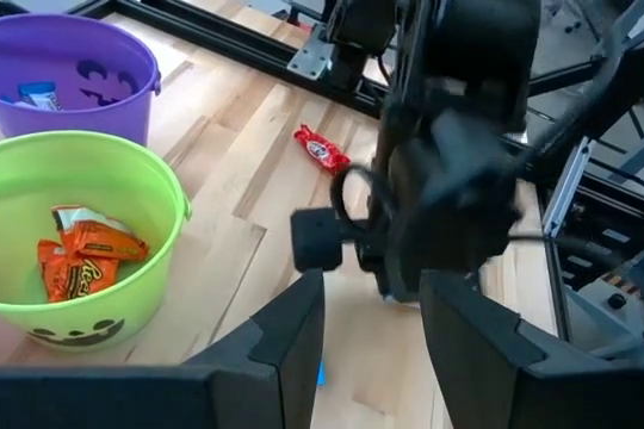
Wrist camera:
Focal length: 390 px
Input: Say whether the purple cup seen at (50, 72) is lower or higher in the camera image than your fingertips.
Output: higher
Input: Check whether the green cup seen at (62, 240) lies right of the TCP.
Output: no
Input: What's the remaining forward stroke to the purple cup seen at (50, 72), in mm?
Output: 320
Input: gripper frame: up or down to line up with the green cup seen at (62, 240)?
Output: down
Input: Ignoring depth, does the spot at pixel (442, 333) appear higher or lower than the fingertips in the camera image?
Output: lower
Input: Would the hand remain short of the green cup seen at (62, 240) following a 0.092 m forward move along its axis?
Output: yes
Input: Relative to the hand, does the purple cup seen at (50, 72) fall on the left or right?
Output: left
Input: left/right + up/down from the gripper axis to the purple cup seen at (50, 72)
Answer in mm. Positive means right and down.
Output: [-305, -63]
